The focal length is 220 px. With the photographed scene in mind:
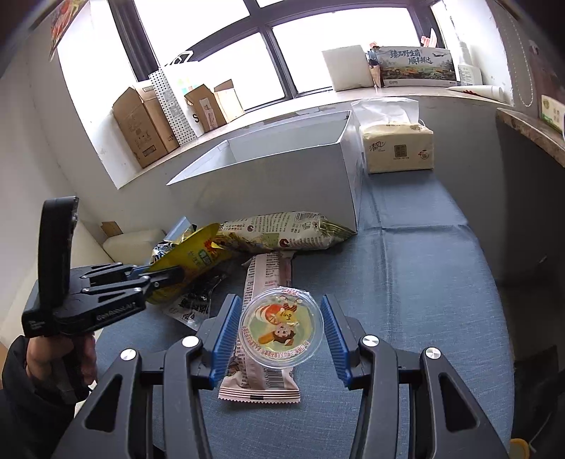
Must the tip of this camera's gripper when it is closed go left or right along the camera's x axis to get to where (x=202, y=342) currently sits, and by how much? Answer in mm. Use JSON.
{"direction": "left", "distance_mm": 31}

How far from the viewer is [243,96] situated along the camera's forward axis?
0.914 meters

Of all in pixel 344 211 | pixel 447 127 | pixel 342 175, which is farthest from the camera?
pixel 447 127

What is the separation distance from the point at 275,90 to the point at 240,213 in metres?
0.897

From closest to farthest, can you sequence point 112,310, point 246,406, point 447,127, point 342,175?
point 112,310
point 246,406
point 342,175
point 447,127

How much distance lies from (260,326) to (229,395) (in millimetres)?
103

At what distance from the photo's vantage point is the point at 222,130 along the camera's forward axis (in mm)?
632

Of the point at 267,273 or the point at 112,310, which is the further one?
the point at 267,273

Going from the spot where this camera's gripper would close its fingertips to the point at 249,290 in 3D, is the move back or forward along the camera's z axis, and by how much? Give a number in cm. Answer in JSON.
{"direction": "forward", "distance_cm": 9.3}

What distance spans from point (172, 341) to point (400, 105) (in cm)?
50.5

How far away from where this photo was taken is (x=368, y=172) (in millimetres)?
358

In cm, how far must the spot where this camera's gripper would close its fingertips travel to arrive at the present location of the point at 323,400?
9.4

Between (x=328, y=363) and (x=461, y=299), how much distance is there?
0.461 ft

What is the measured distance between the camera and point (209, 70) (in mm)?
823

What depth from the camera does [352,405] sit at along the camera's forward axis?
0.126 meters

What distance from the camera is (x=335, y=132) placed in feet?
1.162

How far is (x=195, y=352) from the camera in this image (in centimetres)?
7.2

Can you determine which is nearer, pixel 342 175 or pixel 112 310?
pixel 112 310

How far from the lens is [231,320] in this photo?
99mm

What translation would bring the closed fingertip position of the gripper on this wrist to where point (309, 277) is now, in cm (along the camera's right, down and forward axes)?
(3.4, 0.0, 10.9)

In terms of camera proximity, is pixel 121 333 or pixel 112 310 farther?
pixel 121 333

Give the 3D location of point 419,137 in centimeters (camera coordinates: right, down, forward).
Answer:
(23.9, -18.2, 27.7)

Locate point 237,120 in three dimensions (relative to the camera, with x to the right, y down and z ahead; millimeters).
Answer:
(-167, -507, 772)

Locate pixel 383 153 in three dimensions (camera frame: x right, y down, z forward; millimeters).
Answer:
(183, -158, 323)

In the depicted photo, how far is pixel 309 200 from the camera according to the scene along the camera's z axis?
25.1 centimetres

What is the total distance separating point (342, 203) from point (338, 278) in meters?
0.085

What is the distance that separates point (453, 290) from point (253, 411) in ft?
0.709
